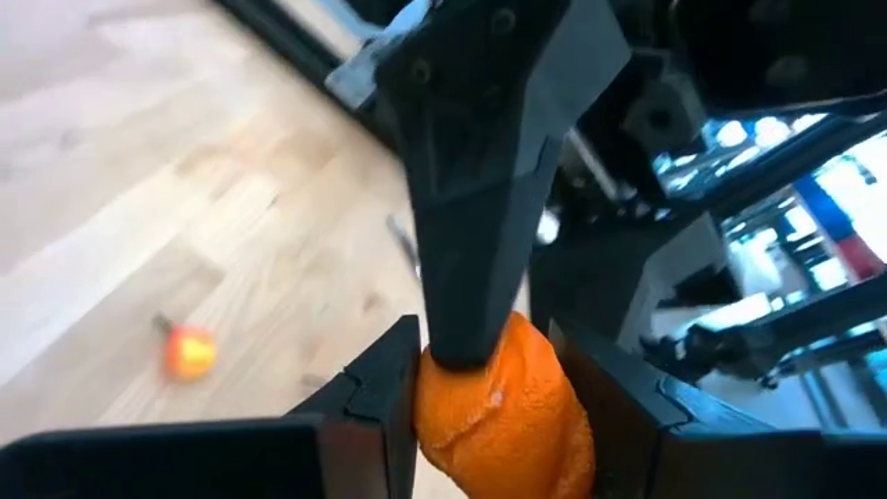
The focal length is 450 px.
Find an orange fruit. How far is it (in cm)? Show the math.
Pixel: (501, 420)
Edges: (425, 456), (574, 395)
Apparent span = √((574 - 425)² + (456 - 395)²) = 161 px
Real span ≈ 3.0 cm
Distance from the camera = focal length · real span / apparent span = 450 · 3.0 / 161 = 8.4 cm
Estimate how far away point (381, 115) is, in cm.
57.2
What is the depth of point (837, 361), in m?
3.381
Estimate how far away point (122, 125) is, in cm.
36.2
